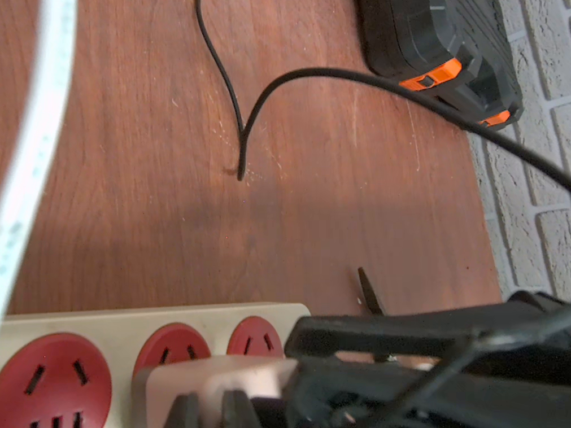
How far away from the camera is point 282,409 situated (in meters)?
0.10

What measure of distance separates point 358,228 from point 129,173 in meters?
0.20

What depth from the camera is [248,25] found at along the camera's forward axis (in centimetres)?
23.8

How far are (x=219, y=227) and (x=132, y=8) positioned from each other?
0.11m

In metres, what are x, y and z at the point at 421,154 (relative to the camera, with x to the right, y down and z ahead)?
(0.145, -0.063, 0.452)

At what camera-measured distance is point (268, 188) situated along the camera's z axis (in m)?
0.23

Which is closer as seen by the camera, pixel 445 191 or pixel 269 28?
pixel 269 28

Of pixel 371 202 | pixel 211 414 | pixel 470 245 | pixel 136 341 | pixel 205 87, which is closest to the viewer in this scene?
pixel 211 414

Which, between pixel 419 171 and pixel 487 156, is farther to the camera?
pixel 487 156

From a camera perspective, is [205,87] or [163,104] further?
[205,87]

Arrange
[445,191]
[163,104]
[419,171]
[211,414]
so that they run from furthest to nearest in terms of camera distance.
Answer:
[445,191] → [419,171] → [163,104] → [211,414]

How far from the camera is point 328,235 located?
277 millimetres

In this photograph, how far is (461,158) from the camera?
57.7cm

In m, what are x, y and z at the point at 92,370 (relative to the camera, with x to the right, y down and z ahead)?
(-0.057, 0.043, 0.106)

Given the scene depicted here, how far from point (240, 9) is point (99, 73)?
119 millimetres

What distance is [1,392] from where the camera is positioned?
0.09 m

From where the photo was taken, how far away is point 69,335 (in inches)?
4.01

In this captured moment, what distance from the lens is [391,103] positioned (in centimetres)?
40.8

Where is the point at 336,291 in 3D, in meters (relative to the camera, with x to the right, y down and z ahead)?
(0.032, 0.049, 0.277)

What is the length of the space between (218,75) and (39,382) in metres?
0.17

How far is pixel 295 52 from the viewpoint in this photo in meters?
0.28

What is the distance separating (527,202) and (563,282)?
0.12 metres

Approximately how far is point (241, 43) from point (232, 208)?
10.0 cm
